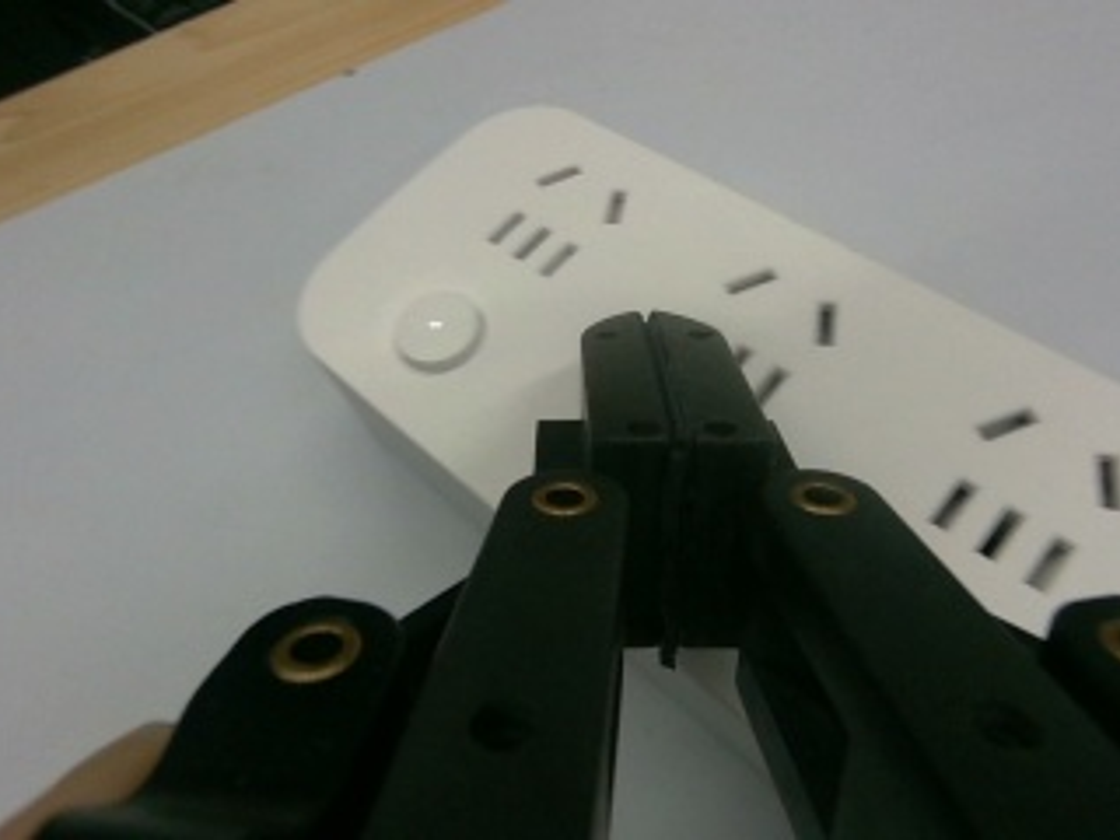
Q1. If this photo were flipped top to bottom, would the round button seen at x=435, y=327 appear to the left or right of the power strip seen at x=901, y=376?
A1. left

Q2. To stop the power strip seen at x=901, y=376 from being pushed sideways into the round button seen at x=435, y=327, which side of the power strip seen at x=901, y=376 should a stopper go on, left or right, as the camera sees it?
A2. left

